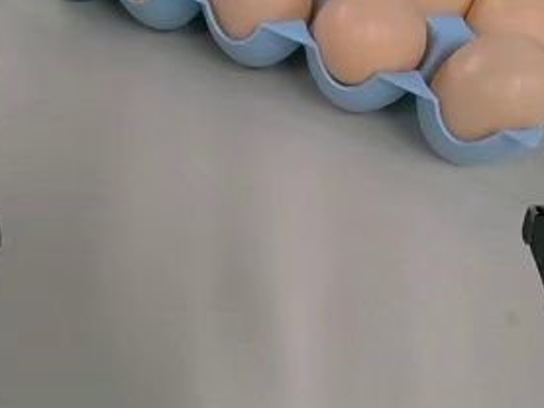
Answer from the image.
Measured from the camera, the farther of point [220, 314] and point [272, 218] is point [272, 218].
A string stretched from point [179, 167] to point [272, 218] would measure 0.04 meters.
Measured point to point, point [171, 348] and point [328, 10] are 0.14 meters apart.
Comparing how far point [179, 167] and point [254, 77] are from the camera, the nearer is point [179, 167].
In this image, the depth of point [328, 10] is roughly 0.29 meters.
